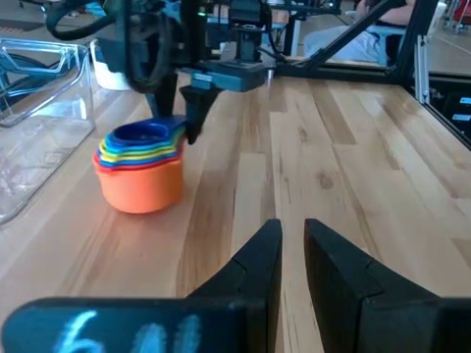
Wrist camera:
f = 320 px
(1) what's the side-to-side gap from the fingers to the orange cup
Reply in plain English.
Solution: 5.0 inches left, roughly.
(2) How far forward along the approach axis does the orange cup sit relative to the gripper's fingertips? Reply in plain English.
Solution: Approx. 7.0 inches.
